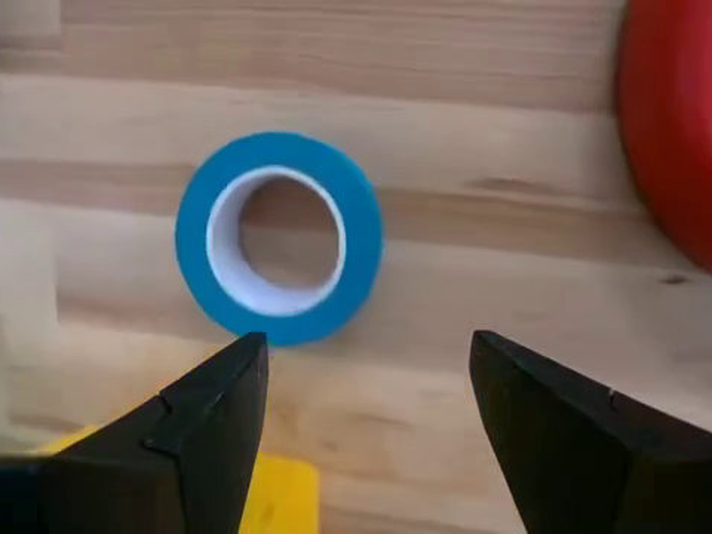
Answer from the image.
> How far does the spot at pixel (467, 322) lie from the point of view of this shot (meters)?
The range from the camera to the spot at pixel (467, 322) is 0.162 m.
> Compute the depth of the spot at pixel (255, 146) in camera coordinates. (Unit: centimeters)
The distance from the camera to the spot at pixel (255, 146) is 13.3 cm.
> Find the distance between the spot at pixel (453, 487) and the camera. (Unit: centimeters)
The depth of the spot at pixel (453, 487) is 17.3 cm.
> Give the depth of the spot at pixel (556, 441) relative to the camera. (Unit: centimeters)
Looking through the camera, the spot at pixel (556, 441) is about 7.5 cm away.
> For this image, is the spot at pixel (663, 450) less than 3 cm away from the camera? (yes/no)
No.
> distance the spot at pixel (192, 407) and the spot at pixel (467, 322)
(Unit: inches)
Going straight from the spot at pixel (192, 407) to the spot at pixel (467, 322) covers 4.4 in.
